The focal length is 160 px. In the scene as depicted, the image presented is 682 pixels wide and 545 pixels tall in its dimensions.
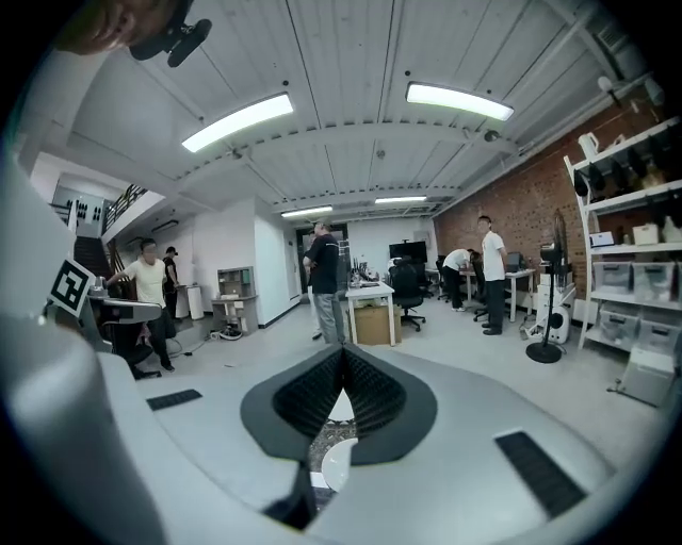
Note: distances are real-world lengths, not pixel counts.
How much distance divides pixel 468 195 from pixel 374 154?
8.648ft

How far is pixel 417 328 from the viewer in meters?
2.287

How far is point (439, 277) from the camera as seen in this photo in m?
4.007

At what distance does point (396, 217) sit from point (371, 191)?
1.919m

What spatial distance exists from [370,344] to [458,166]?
3.709 metres

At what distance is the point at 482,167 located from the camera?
8.010 feet

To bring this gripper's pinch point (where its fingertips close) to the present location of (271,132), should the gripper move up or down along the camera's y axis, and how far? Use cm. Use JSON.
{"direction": "up", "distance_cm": 180.4}

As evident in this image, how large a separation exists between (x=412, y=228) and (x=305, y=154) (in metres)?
4.247

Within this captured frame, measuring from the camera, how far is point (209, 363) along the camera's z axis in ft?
5.292

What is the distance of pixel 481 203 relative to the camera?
287.4 centimetres

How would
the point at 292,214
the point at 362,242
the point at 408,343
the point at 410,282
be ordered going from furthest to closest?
the point at 362,242
the point at 292,214
the point at 410,282
the point at 408,343

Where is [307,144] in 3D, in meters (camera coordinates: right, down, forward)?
(-0.469, -1.566, 1.738)

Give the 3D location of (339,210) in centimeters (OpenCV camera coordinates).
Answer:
(-14.4, -167.1, 459.1)

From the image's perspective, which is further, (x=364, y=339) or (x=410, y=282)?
(x=410, y=282)

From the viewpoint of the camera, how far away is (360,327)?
80.83 inches

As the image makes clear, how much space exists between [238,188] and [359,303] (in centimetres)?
367.1

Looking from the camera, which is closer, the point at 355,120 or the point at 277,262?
the point at 355,120

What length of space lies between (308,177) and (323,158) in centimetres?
65.0

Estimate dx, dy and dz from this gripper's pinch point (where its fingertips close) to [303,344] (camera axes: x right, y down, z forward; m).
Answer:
(-0.624, 1.139, 2.189)

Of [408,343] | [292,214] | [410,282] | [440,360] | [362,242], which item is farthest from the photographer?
[362,242]

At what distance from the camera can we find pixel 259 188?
9.867 feet

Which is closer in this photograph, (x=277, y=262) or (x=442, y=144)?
(x=442, y=144)

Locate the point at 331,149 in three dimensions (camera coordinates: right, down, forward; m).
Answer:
(-0.192, -1.823, 2.175)

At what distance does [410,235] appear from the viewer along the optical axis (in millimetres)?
5223

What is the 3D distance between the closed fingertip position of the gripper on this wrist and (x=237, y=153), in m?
2.281

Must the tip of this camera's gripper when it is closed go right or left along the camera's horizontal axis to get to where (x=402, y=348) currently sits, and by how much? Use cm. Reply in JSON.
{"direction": "right", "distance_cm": 74.5}

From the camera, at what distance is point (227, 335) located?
8.085 ft
